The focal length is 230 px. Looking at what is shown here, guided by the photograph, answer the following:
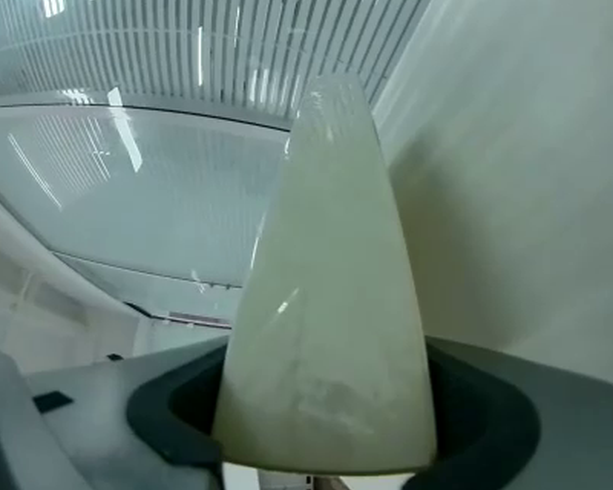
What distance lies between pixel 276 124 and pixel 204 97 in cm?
15.4

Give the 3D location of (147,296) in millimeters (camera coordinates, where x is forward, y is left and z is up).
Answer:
(1640, 1222, -418)

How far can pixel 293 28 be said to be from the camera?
0.878ft

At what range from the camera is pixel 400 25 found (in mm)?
242

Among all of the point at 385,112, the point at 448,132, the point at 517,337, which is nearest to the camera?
the point at 517,337

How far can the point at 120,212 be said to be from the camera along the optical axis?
72.6 cm

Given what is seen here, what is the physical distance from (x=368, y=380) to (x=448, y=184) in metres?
0.177

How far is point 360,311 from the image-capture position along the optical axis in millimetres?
87

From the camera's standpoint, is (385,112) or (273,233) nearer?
(273,233)

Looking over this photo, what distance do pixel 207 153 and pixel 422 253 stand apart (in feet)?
1.689

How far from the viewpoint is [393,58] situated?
11.52 inches

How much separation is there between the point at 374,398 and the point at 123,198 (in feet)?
2.895

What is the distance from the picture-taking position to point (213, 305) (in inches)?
65.19

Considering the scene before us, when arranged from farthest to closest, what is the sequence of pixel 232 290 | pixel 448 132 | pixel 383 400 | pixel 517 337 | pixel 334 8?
pixel 232 290 > pixel 334 8 > pixel 448 132 > pixel 517 337 > pixel 383 400

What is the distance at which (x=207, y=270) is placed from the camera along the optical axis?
112.0 centimetres

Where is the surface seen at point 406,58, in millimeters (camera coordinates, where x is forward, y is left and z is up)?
(266, -150, 284)

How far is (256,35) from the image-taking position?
11.03 inches

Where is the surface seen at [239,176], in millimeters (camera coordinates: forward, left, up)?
(578, 176, 174)

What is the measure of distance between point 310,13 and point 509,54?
293 millimetres

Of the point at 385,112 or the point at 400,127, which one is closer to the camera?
the point at 400,127

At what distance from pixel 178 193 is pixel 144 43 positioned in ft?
1.392

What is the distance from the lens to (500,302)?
11.9cm

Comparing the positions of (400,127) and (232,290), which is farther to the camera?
(232,290)
